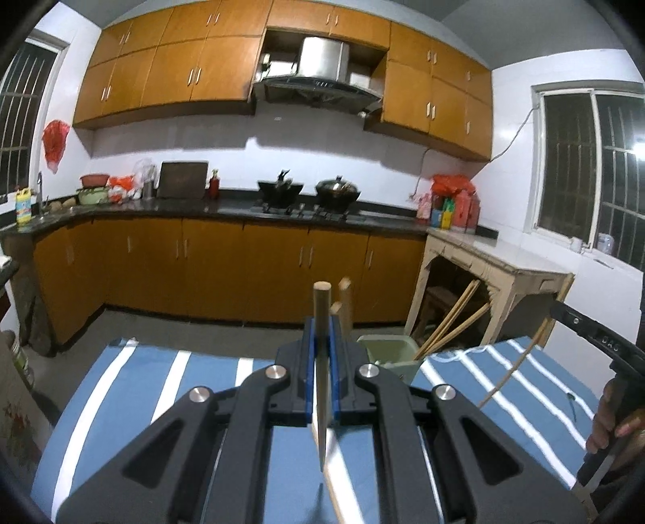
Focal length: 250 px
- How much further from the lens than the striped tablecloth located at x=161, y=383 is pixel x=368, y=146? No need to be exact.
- 5 ft
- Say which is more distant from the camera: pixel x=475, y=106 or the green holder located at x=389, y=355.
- pixel x=475, y=106
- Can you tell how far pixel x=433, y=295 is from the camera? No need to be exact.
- 5 ft
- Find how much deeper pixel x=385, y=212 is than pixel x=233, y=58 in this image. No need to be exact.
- 3 ft
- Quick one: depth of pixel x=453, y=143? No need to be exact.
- 5 ft
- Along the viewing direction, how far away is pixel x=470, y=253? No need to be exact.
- 4 ft
